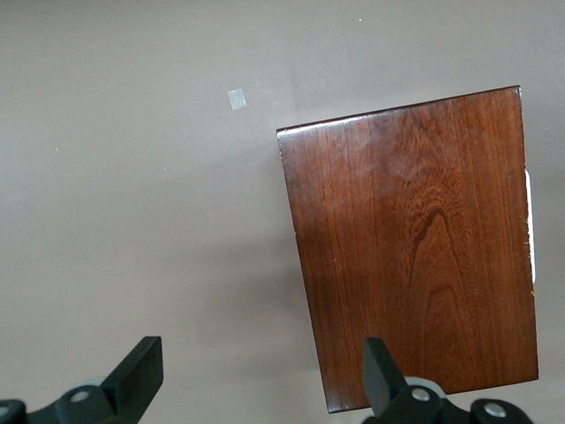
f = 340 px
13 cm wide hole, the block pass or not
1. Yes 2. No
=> 2
